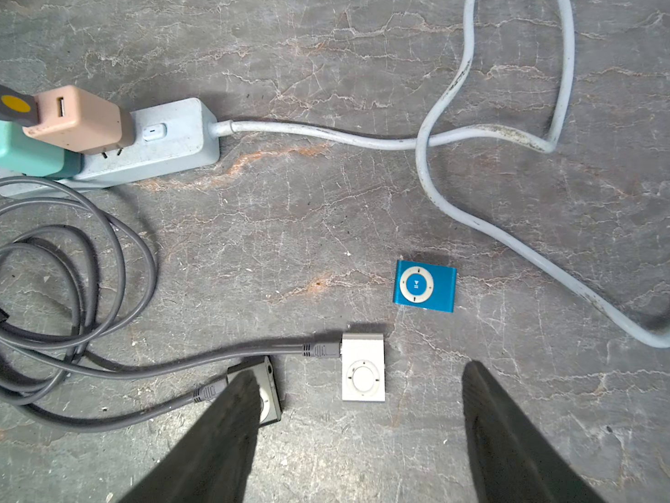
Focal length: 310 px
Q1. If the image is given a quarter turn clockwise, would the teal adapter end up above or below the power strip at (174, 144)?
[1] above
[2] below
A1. 1

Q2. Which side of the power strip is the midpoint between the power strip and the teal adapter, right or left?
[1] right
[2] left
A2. 2

